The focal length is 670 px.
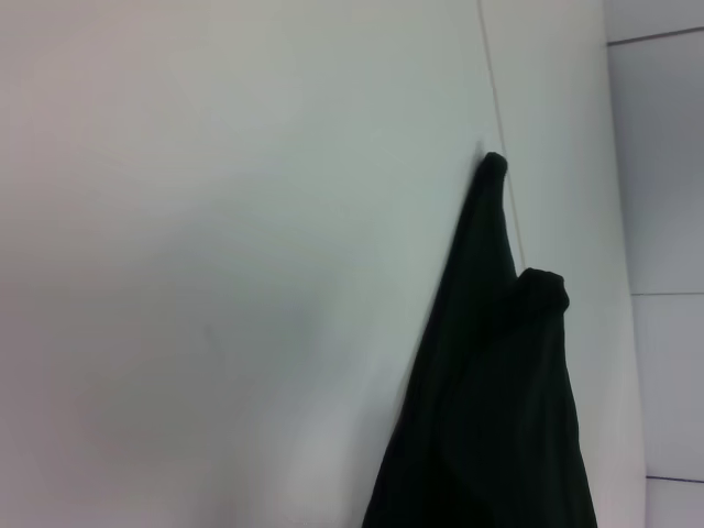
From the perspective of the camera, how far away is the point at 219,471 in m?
0.138

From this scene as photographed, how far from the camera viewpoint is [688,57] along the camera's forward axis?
0.821 m

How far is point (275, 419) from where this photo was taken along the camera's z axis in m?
0.157

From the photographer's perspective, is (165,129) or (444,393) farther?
(444,393)

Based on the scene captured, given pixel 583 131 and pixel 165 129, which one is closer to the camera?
pixel 165 129

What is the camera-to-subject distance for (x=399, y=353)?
22.7cm

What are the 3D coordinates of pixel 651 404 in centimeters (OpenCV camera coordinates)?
(50.8, 22.5, 112.1)

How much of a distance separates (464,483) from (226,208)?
0.153 meters

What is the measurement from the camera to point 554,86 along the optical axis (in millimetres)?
512

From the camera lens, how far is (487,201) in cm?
31.5

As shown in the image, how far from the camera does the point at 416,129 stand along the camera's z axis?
9.75 inches

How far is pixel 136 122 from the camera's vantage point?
0.392ft

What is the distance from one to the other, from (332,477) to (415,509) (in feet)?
0.195

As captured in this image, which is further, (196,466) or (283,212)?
(283,212)

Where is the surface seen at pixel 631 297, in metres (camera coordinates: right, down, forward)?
(0.435, 0.044, 1.024)

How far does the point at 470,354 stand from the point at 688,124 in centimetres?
72.5

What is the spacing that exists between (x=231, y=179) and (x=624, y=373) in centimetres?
86.8

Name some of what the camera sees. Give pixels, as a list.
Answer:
- black shirt [495,418]
